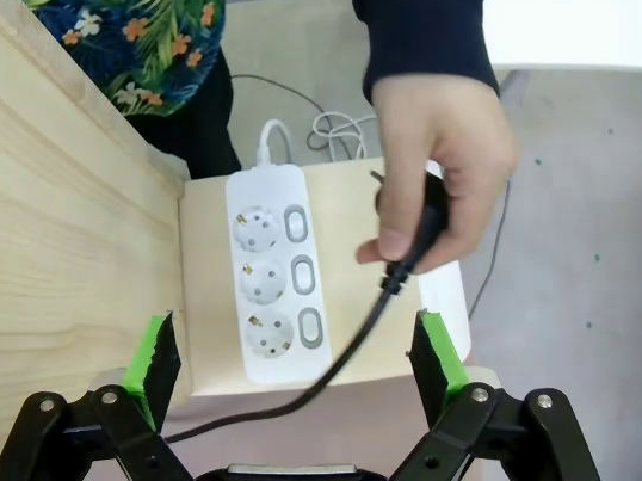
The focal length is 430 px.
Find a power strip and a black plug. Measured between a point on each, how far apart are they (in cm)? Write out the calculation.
Power strip: at (276, 265), depth ~ 33.9 cm
Black plug: at (434, 215), depth ~ 20.6 cm
Offset in the image plane ~ 9.2 cm
Depth offset = 33.9 - 20.6 = 13.3 cm
Straight-line distance = sqrt(offset in the image plane**2 + depth offset**2) = sqrt(9.2**2 + 13.3**2) = 16.2 cm
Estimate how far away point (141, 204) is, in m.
0.304
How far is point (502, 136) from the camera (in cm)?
18.4
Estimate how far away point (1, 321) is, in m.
0.132
